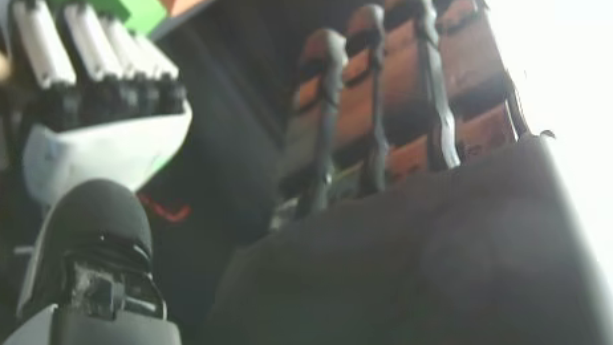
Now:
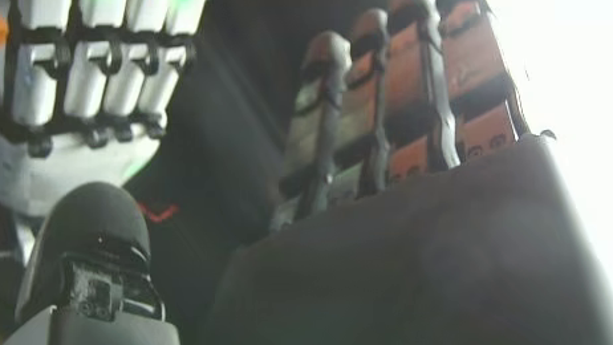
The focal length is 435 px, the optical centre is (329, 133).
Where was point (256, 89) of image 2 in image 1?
[256, 93]
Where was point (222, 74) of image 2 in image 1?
[221, 80]
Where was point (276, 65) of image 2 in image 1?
[275, 68]
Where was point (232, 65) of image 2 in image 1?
[232, 70]
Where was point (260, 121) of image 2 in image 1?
[262, 125]
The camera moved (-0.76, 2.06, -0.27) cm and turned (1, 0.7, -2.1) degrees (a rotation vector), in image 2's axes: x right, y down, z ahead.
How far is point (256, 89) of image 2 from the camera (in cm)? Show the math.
Same point in image 1: (256, 93)
Lens distortion: small
With the camera's turn undone = (256, 93) rotated by (-1, -0.7, 2.1) degrees = (252, 98)
Shift in y = 98 - 89 = 9 px, too small to triangulate
Depth by eye ≈ 96.1 cm
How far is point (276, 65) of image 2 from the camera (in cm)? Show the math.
Same point in image 1: (275, 68)
Lens distortion: small
With the camera's turn undone = (275, 68) rotated by (-1, -0.7, 2.1) degrees = (272, 74)
Shift in y = 74 - 65 = 9 px, too small to triangulate
Depth by eye ≈ 97.2 cm
